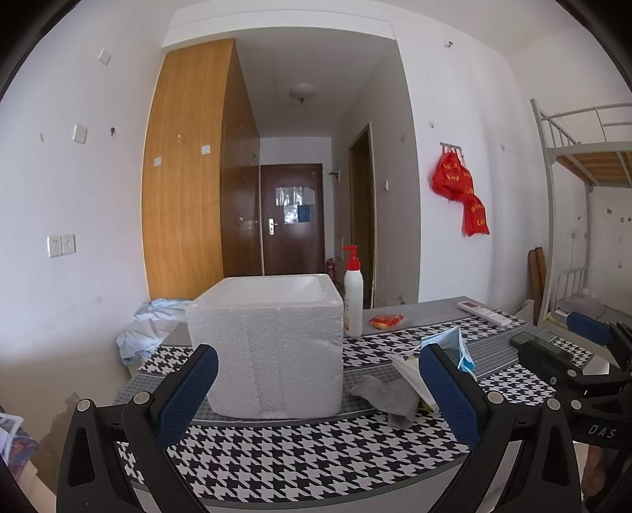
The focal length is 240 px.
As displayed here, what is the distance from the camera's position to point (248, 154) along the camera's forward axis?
2.408m

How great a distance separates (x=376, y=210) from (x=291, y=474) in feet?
7.368

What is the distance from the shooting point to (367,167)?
107.86 inches

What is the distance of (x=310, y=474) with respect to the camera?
0.191 meters

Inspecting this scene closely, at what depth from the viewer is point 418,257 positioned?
5.013 feet

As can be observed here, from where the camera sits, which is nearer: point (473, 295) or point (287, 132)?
point (473, 295)

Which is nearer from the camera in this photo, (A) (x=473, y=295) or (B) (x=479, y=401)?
(B) (x=479, y=401)

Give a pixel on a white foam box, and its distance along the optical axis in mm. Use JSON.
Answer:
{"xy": [273, 347], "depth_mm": 254}

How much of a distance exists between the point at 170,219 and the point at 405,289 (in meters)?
1.726

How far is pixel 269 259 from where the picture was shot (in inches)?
155.79

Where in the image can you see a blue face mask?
(454, 347)

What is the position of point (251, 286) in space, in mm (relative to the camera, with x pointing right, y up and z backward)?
(-110, -20, -395)

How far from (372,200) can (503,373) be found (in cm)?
217.5

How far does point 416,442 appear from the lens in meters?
0.221

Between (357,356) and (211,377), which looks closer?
(211,377)

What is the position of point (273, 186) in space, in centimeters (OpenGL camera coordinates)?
(-72.7, 143.7, -375.7)

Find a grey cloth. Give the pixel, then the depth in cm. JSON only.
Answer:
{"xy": [385, 395], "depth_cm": 29.6}

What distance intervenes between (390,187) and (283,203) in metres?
2.340

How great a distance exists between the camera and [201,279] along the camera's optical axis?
4.724 feet

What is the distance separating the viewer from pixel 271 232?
3.888m
